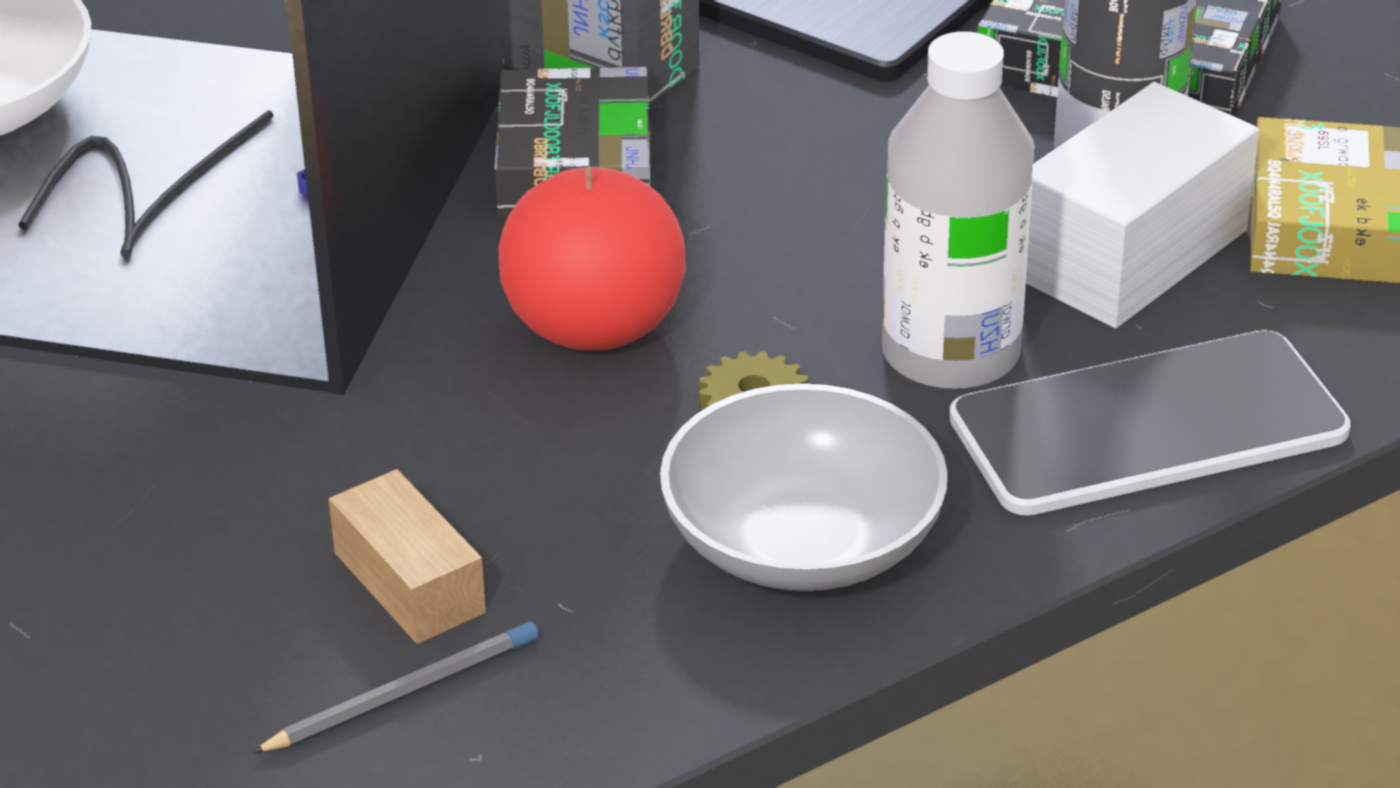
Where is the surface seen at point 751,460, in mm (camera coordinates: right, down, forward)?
(21, 27, 1247)

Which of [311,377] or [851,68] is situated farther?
[851,68]

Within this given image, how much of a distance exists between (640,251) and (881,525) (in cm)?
15.9

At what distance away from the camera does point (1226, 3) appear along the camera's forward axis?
147.8cm

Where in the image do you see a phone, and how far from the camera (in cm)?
(1147, 422), 126.7 cm

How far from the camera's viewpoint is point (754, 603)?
1.20 metres

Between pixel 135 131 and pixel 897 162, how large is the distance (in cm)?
40.6

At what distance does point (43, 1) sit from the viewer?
149.3 cm

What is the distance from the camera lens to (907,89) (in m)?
1.48

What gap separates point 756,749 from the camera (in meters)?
1.14

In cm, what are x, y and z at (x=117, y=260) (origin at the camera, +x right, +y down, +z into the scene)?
(-26.2, -6.0, 136.9)

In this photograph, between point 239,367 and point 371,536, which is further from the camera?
point 239,367

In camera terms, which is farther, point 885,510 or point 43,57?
point 43,57

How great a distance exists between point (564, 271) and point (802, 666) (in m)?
0.21

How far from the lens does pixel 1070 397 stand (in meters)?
1.28

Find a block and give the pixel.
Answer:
(407, 556)

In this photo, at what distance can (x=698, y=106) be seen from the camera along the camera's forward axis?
147.3 cm

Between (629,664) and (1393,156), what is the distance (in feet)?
1.49

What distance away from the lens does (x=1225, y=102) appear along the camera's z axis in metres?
1.44
